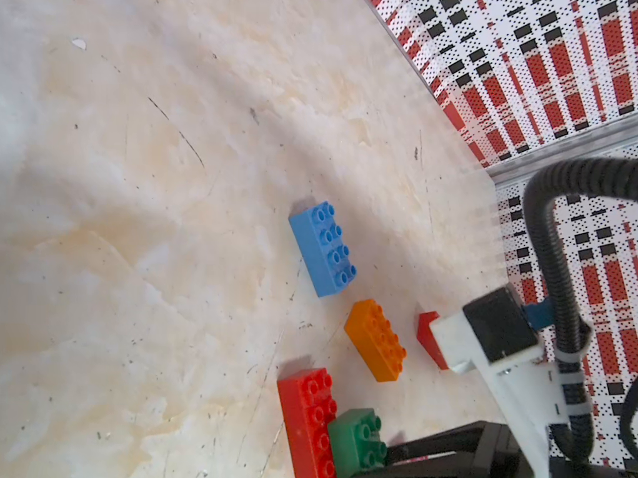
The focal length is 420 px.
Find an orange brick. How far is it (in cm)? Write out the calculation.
Pixel: (370, 333)
Edge pixels: (354, 304), (397, 378)
Span in pixels = sqrt((397 - 354)**2 + (378 - 304)**2) = 86 px
Actual span ~ 7.0 cm
Distance = focal length * actual span / span in pixels = 420 * 7.0 / 86 = 34.2 cm
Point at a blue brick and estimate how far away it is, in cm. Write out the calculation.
Pixel: (316, 231)
Edge pixels: (309, 209), (340, 291)
Span in pixels = sqrt((340 - 309)**2 + (291 - 209)**2) = 88 px
Actual span ~ 6.3 cm
Distance = focal length * actual span / span in pixels = 420 * 6.3 / 88 = 30.1 cm
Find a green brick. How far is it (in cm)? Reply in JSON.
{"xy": [358, 450], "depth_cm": 26.6}
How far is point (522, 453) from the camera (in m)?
0.22
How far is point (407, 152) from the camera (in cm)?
53.6
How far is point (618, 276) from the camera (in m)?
0.73
